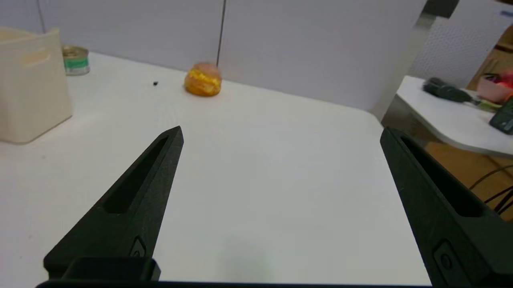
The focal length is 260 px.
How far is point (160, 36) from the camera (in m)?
0.586
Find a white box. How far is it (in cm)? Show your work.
Position in the image: (28, 92)
Edges: (35, 33), (35, 138)
Apparent span = 138 − 33 = 105 px
True span ≈ 12.8 cm
Depth = focal length × true span / apparent span = 260 × 12.8 / 105 = 31.7 cm
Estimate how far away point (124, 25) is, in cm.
57.7
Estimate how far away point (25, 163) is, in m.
0.296
